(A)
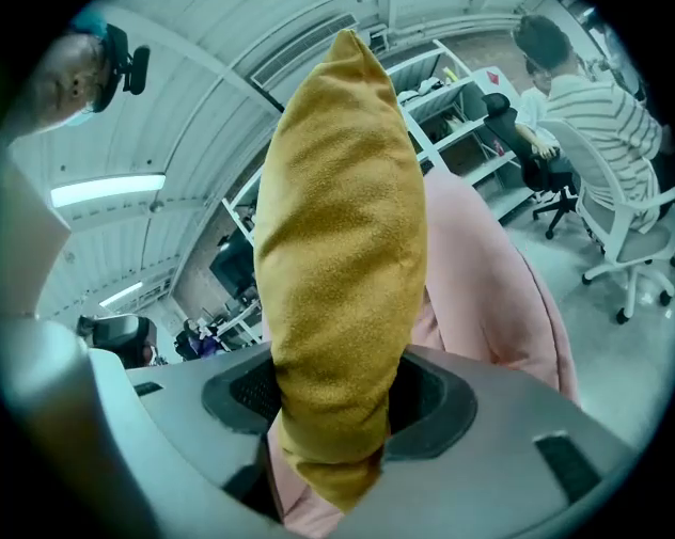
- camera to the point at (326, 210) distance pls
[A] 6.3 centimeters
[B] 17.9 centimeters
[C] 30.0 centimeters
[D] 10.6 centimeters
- [A]
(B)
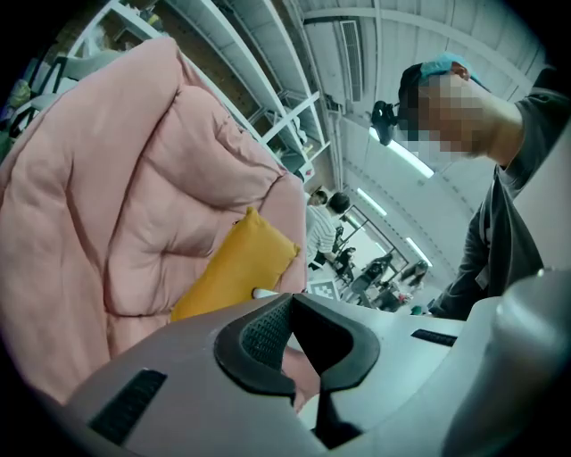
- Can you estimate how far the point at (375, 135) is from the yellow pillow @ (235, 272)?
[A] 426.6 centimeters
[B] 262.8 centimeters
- [B]
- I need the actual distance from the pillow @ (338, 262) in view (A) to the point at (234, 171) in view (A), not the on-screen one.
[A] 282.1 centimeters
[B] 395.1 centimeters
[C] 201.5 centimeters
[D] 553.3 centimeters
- [A]
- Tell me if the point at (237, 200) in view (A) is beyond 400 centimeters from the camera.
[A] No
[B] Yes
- [A]
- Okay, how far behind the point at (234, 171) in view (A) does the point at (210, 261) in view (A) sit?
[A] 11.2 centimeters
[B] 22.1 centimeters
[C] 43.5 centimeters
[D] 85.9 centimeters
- [D]
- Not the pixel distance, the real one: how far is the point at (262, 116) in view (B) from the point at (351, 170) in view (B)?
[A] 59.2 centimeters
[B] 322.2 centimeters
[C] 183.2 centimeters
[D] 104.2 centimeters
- [B]
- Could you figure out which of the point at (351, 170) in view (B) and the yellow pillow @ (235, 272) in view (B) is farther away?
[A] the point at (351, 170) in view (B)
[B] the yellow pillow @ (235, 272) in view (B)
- [A]
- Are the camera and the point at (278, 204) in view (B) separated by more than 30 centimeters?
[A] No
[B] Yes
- [B]
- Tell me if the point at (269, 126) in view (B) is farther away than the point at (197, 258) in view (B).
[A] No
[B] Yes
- [B]
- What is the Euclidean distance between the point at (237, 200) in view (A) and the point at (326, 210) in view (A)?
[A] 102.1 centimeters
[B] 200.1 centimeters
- [B]
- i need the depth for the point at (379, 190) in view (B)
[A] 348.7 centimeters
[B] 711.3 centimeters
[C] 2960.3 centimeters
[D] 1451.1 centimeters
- [A]
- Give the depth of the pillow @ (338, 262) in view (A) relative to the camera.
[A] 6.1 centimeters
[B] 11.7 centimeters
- [A]
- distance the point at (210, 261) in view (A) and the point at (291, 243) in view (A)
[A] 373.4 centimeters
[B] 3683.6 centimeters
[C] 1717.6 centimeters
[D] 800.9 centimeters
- [A]
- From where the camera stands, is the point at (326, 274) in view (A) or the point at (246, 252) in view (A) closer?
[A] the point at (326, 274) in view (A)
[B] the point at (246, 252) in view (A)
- [A]
